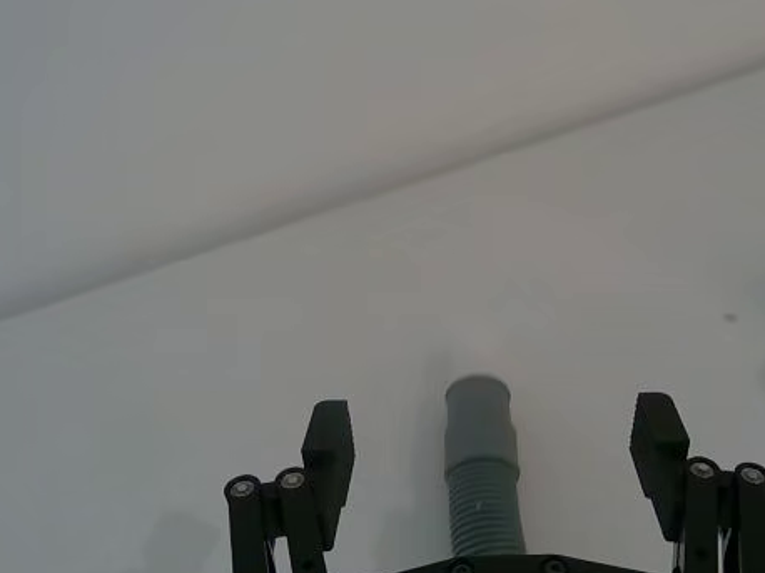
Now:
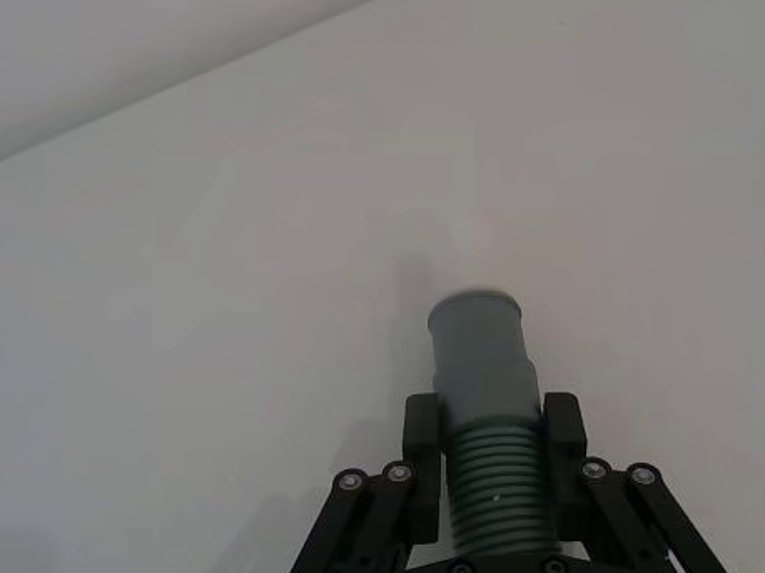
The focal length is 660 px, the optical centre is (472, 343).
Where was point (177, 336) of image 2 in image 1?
[284, 393]
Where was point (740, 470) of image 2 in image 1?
hidden
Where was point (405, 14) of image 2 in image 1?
[454, 188]
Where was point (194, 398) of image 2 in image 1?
[293, 433]
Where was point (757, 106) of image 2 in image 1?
[708, 270]
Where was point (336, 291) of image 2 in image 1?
[394, 373]
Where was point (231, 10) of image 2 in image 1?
[333, 179]
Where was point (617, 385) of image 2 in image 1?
[585, 452]
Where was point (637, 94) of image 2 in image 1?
[619, 255]
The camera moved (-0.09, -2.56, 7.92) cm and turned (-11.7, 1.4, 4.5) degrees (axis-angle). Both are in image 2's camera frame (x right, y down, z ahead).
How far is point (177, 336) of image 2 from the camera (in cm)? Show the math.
In image 1: (284, 393)
Lens distortion: small
Corrected for the turn = (284, 393) rotated by (11.7, -1.4, -4.5) degrees = (265, 273)
Parallax in x = 265 - 177 = 88 px
Pixels from centre = 265 - 472 = -207 px
Depth = (focal length * move right - pixels from centre * move ahead) / parallax = (660 * (-0.09) - (-207) * 7.92) / 88 = (-59.4 - (-1639.44)) / 88 = 1580.04 / 88 = 18.0 cm
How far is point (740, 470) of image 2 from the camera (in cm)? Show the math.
In image 1: hidden, so can't triangulate
Depth ≈ 17.3 cm
